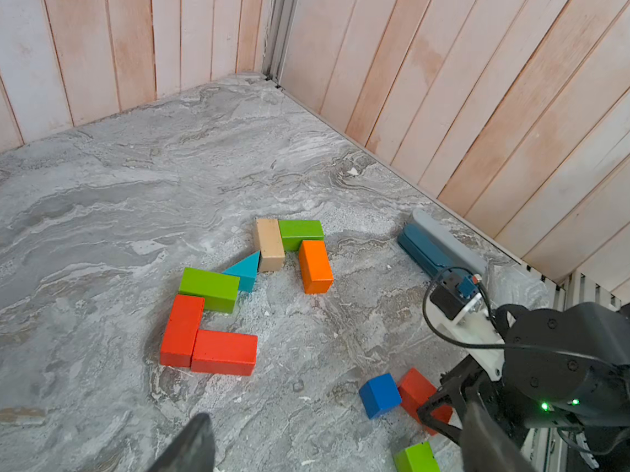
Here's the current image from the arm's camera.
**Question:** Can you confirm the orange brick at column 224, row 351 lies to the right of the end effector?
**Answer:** No

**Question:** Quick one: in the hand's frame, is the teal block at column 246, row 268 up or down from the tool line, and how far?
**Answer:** 161 mm down

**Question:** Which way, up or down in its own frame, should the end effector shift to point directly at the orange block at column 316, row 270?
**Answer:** Down

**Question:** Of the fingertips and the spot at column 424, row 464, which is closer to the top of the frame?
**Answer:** The fingertips

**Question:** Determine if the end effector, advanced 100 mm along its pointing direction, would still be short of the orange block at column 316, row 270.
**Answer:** Yes

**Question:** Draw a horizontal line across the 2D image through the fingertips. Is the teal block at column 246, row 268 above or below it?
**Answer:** Above

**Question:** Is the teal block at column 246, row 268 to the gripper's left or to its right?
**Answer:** Left

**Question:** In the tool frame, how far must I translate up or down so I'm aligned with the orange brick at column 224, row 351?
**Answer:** 190 mm down

